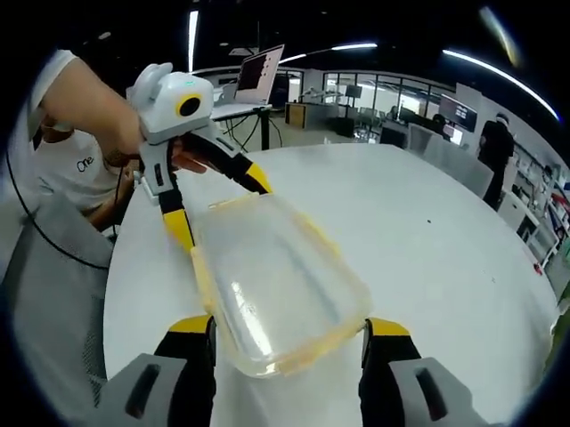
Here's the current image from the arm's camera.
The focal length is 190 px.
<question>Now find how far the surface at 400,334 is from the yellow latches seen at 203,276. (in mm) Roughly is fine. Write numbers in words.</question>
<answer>one hundred forty-three millimetres</answer>
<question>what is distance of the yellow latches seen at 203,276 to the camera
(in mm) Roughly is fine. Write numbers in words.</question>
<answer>one hundred thirty-eight millimetres</answer>
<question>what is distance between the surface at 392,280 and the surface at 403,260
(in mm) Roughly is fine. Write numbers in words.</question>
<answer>fifty-one millimetres</answer>
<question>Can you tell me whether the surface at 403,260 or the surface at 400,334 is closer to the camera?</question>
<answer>the surface at 400,334</answer>
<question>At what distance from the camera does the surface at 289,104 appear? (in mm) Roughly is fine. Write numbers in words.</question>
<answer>four thousand four hundred thirty-seven millimetres</answer>
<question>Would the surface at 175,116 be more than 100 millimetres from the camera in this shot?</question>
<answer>yes</answer>
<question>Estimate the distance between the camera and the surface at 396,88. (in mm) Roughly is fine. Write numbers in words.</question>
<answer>three thousand seven hundred ninety-three millimetres</answer>
